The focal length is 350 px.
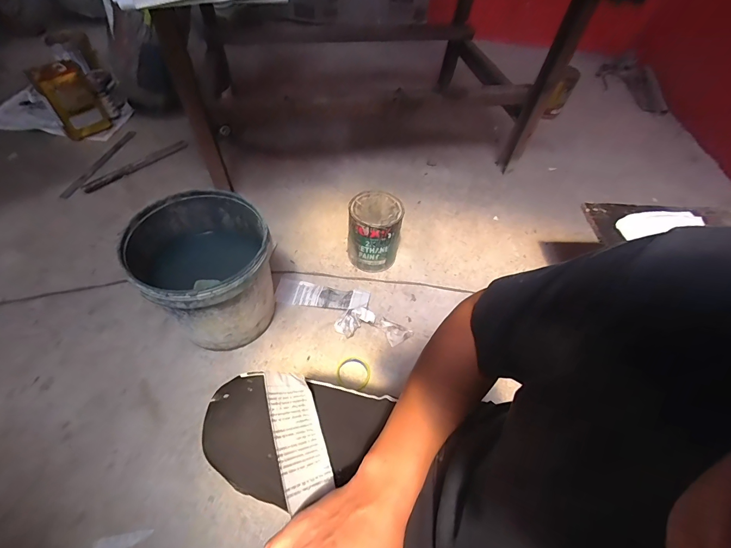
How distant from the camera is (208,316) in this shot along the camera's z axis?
767 millimetres

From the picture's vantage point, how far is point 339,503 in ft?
0.988

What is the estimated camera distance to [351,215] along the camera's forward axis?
1.013 metres

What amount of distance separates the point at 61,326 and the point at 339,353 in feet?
2.450

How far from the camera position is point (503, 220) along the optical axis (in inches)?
52.68

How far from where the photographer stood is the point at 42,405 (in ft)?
2.661

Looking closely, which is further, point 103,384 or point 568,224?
point 568,224

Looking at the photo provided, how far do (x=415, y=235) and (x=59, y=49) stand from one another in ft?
5.629

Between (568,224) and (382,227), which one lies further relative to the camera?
(568,224)

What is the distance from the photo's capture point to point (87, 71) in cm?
149.4

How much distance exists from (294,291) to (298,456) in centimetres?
73.4

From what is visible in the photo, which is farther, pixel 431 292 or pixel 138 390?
pixel 431 292

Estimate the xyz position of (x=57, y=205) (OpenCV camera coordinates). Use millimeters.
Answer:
(-1072, -239, 1208)

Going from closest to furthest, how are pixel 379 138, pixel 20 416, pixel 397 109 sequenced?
pixel 20 416 < pixel 397 109 < pixel 379 138

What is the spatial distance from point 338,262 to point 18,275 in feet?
3.093

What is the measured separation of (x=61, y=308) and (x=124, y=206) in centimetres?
46.4

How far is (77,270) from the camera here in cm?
104.2

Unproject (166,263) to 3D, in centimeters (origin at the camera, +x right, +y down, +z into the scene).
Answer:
(-50.8, -2.7, 88.7)

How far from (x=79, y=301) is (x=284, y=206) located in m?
0.679

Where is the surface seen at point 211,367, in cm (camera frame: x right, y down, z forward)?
(-40.1, 24.4, 90.3)

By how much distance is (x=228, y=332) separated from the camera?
2.793ft

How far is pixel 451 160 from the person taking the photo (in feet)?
4.832

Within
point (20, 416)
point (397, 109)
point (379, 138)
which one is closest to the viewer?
point (20, 416)
